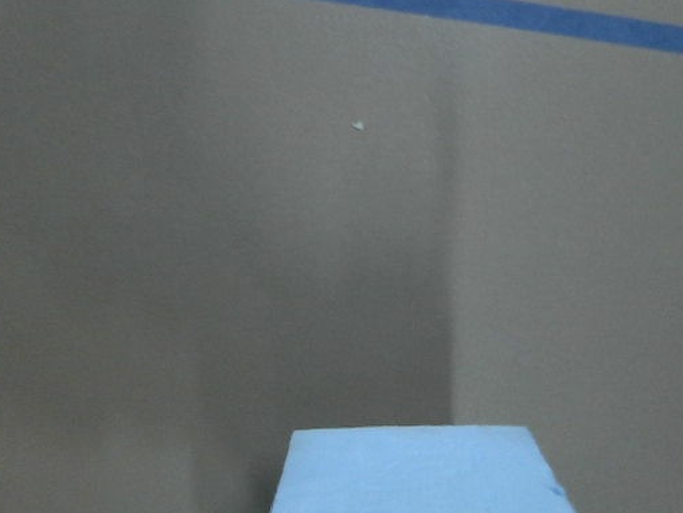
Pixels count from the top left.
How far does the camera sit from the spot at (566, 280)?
about 212 mm
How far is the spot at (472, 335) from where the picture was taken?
about 208 mm
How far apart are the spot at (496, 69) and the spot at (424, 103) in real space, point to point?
about 28 mm
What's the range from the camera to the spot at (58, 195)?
about 194 mm
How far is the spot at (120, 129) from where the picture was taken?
about 196 mm
